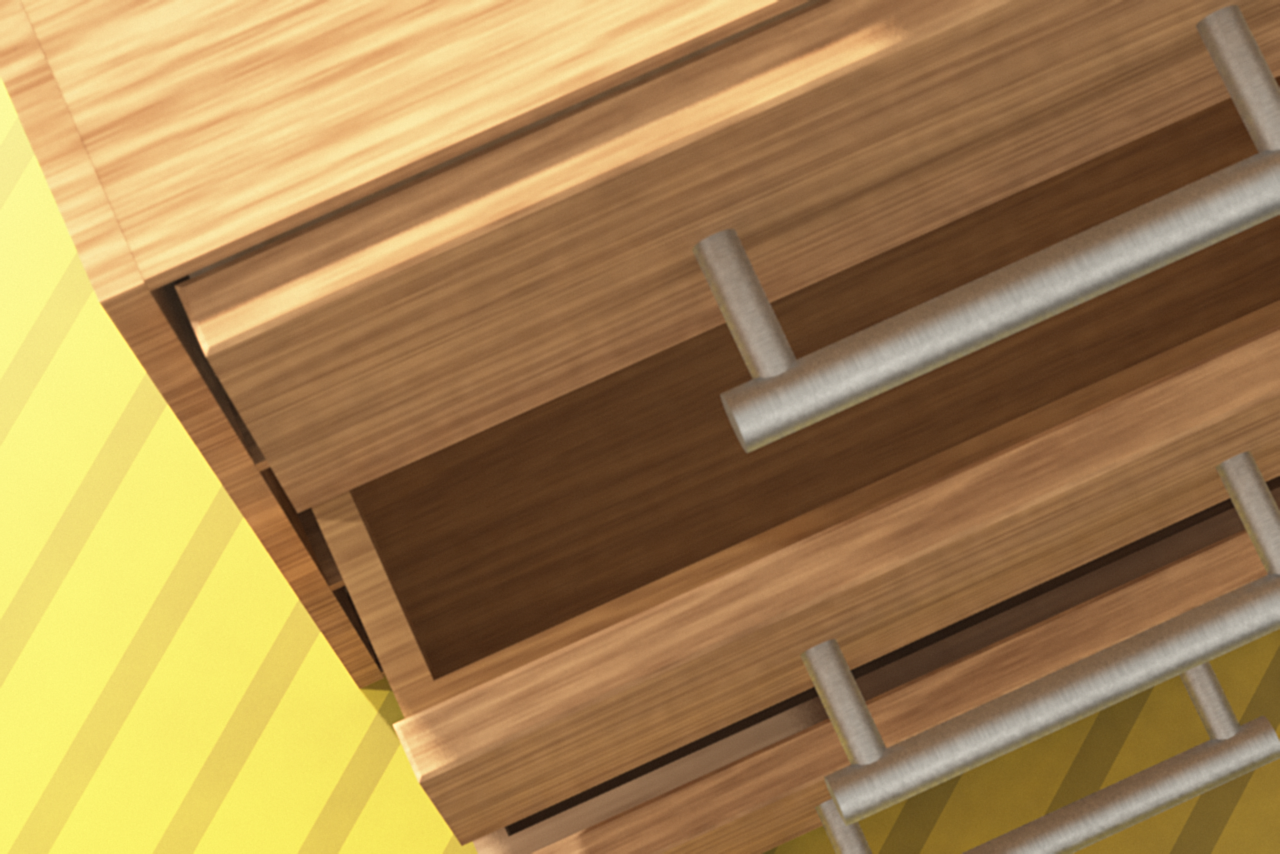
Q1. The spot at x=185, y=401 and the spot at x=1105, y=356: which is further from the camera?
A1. the spot at x=1105, y=356

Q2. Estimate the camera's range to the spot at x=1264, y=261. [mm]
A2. Around 883 mm.

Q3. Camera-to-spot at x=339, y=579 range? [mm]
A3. Roughly 875 mm.

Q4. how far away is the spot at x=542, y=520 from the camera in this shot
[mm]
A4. 874 mm from the camera.

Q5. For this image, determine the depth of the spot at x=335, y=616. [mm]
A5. Looks like 912 mm.

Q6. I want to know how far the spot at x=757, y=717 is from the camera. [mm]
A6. About 1017 mm.

